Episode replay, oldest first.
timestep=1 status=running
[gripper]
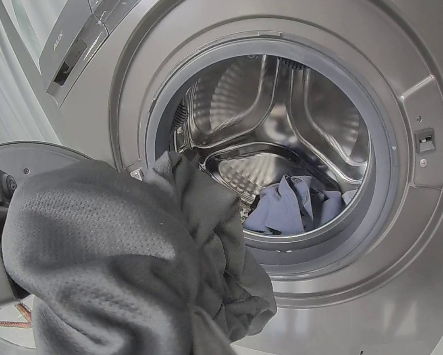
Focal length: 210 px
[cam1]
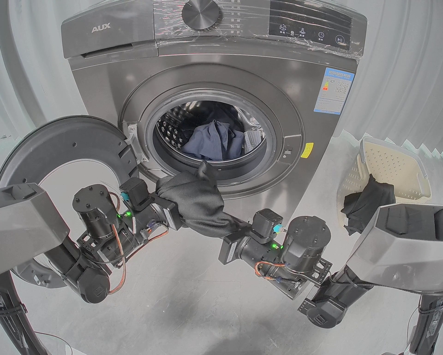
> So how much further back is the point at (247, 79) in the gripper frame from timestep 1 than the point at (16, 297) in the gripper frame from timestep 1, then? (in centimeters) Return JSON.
{"estimate_cm": 41.4}
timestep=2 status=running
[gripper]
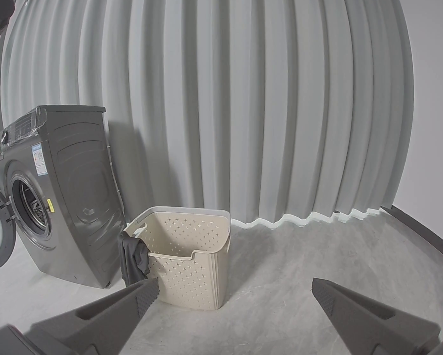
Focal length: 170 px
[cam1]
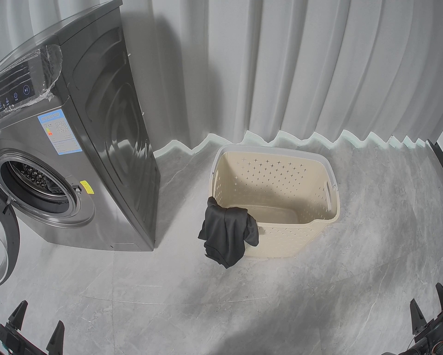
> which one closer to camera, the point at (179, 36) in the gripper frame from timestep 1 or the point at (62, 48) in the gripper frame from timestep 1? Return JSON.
{"estimate": "point at (179, 36) in the gripper frame from timestep 1"}
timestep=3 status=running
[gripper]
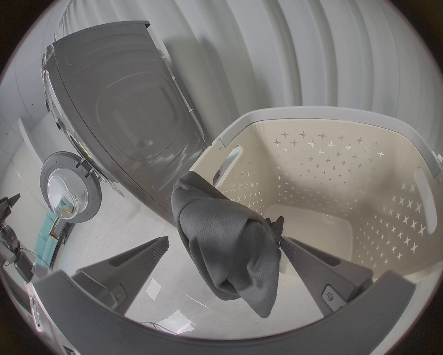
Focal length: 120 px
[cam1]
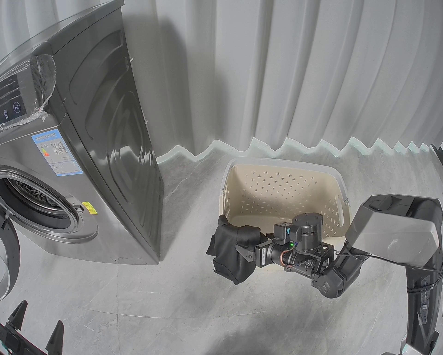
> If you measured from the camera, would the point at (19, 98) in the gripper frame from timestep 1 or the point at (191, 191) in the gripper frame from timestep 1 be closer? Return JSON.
{"estimate": "point at (191, 191) in the gripper frame from timestep 1"}
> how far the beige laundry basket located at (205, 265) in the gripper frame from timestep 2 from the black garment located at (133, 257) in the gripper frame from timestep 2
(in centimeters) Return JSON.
{"estimate_cm": 22.8}
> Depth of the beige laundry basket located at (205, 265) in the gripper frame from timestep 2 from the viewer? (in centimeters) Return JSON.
{"estimate_cm": 45.0}
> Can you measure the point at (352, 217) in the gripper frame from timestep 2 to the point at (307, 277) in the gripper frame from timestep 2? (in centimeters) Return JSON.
{"estimate_cm": 85.5}
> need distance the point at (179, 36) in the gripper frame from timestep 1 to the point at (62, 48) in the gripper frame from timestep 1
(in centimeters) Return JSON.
{"estimate_cm": 21.3}
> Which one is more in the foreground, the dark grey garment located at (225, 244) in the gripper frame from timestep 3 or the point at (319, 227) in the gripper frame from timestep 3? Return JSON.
{"estimate": "dark grey garment located at (225, 244) in the gripper frame from timestep 3"}
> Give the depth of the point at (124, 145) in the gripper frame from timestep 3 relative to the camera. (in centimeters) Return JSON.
{"estimate_cm": 25.5}
